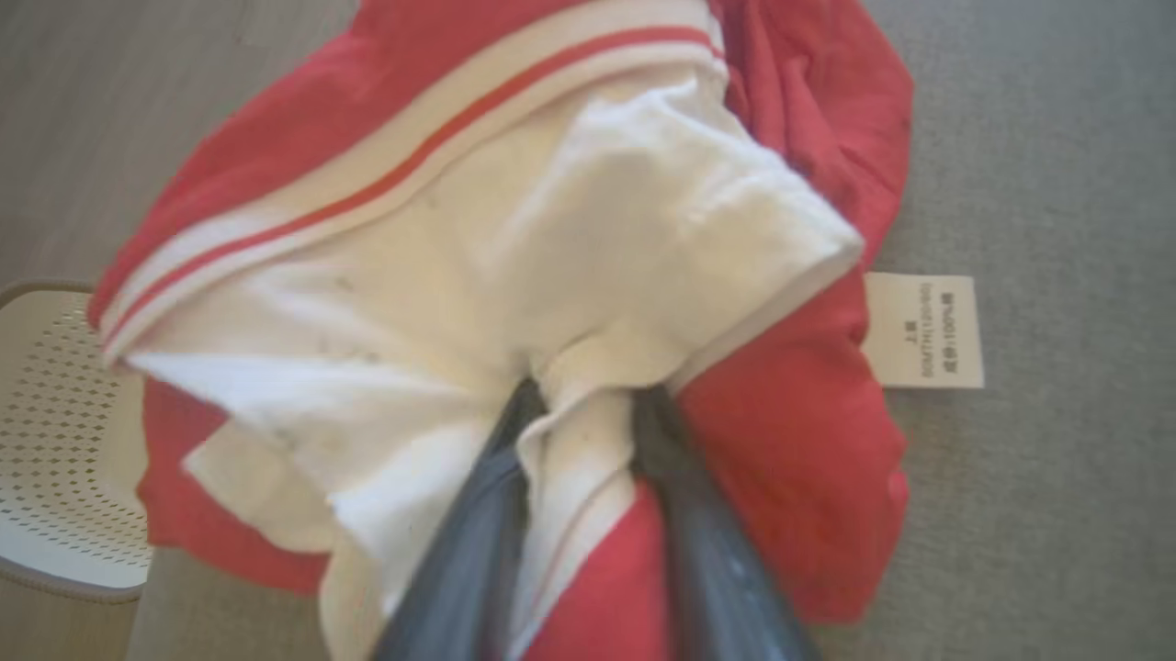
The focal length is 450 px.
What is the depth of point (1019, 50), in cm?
11.5
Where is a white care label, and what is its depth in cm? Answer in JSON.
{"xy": [921, 330], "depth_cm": 9.8}
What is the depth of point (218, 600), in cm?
11.6
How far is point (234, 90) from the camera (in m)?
0.61
